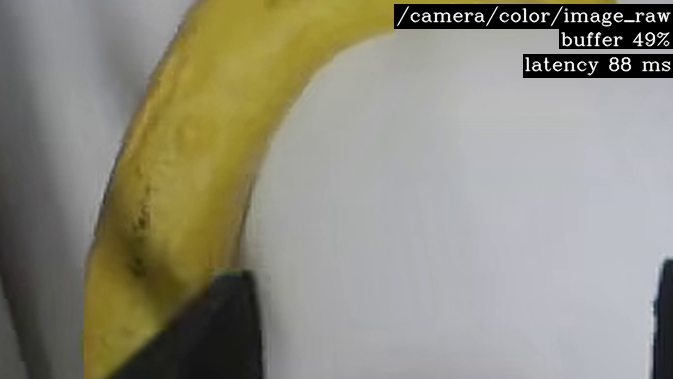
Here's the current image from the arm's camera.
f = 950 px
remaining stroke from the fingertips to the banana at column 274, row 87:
11.5 centimeters
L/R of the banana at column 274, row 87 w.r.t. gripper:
left
